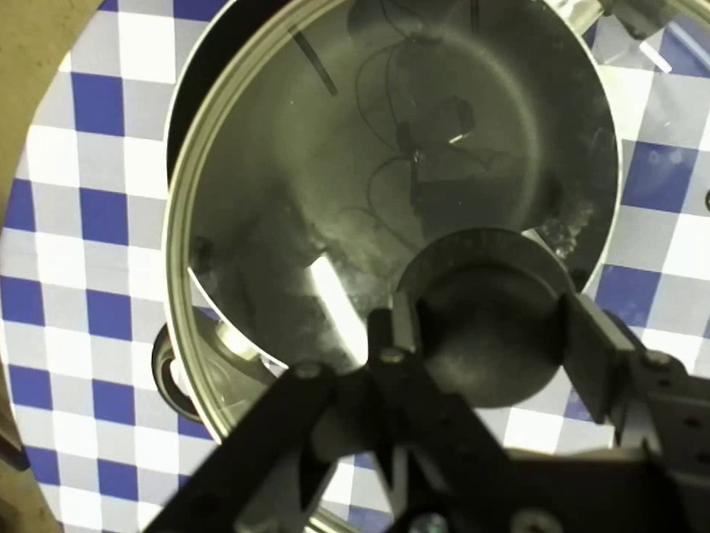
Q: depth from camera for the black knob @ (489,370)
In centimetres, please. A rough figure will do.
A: 16 cm
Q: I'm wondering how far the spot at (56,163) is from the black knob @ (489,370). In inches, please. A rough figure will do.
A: 16 in
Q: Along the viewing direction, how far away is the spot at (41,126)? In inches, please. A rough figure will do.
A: 17 in
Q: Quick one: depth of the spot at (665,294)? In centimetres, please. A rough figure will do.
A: 38 cm
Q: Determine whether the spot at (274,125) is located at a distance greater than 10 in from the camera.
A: No
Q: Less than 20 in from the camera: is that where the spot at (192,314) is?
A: Yes
